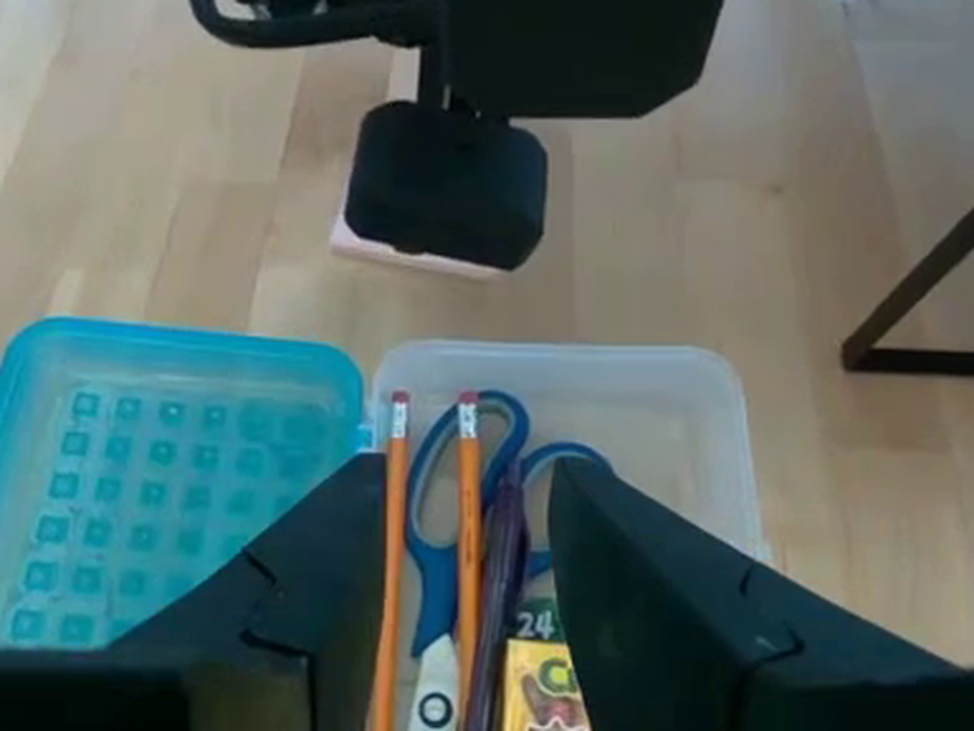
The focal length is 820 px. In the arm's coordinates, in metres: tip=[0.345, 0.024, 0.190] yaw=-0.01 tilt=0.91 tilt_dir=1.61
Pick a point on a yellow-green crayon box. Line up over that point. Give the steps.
Yellow-green crayon box: pixel (545, 714)
Going straight down, the gripper lands at: (466, 712)
Offset right in the image ≈ 0.023 m
Offset up in the image ≈ -0.003 m
Image right, in the arm's axes = (cos(yaw), sin(yaw)) = (cos(-0.01), sin(-0.01)) = (1.000, -0.010)
Image up, in the arm's axes = (-sin(yaw), cos(yaw)) = (0.010, 1.000)
Move = offset right * image right + offset up * image up = 0.023 * (1.000, -0.010) + (-0.003) * (0.010, 1.000) = (0.023, -0.003) m
Goal = tip + move = (0.345, 0.024) + (0.023, -0.003) = (0.368, 0.021) m
Length of the move = sqrt(0.023^2 + (-0.003)^2) = 0.023 m
Lined up already (within 0.02 m)? 0.023 >= 0.02, so no
